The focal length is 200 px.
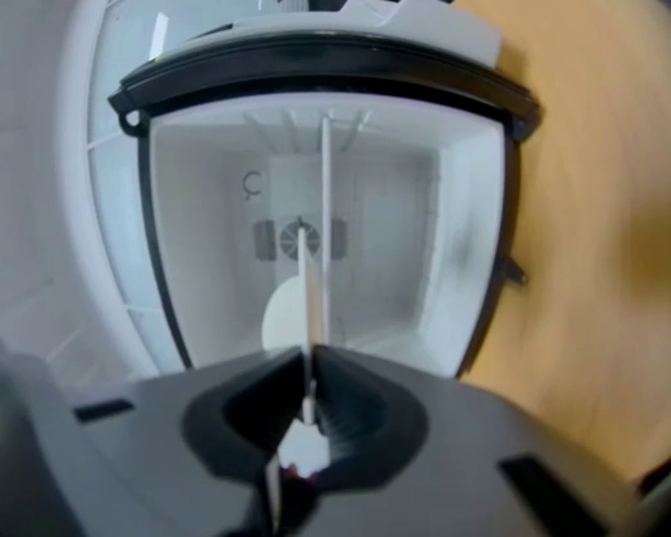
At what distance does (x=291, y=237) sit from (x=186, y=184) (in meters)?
0.213

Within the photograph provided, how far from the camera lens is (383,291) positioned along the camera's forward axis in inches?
17.15

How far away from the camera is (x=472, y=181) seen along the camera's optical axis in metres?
0.233

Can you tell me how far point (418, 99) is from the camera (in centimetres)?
14.7

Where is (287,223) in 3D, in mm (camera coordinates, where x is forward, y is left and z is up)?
(369, 94, 88)

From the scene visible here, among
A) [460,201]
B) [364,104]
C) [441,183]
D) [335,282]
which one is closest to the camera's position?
[364,104]

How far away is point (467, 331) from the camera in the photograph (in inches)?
10.40

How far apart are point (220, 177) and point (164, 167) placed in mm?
133

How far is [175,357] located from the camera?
114.6 cm

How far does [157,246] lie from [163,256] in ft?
0.043

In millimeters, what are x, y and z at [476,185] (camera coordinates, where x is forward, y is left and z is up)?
(229, -194, 107)

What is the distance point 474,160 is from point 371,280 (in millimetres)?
288

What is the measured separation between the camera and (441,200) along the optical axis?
0.993 ft

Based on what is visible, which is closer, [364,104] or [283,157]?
[364,104]

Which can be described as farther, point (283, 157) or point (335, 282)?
point (335, 282)

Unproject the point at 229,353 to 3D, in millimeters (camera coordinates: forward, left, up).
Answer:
(308, 185, -157)

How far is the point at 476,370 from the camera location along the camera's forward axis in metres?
0.284

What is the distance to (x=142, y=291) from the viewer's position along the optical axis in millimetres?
890

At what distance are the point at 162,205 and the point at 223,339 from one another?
23.8 cm

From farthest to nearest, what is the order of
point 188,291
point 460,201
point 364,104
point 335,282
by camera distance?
point 335,282, point 460,201, point 188,291, point 364,104

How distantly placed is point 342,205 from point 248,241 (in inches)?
8.03

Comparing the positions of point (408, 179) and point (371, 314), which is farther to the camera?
point (371, 314)

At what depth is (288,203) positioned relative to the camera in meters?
0.356
